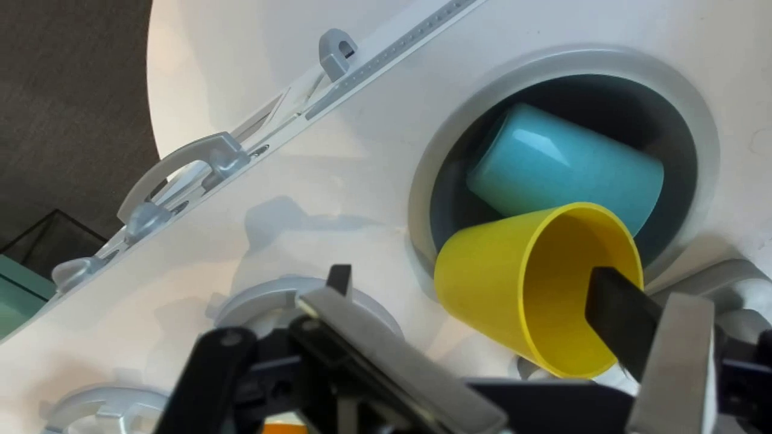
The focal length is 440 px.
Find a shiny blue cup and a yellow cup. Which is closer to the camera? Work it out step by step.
Shiny blue cup: pixel (550, 164), depth ≈ 23.2 cm
Yellow cup: pixel (518, 261), depth ≈ 18.1 cm
Comparison: 18.1 < 23.2
Answer: yellow cup
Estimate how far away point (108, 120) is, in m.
1.378
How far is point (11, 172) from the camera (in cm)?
146.4
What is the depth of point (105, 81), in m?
1.320
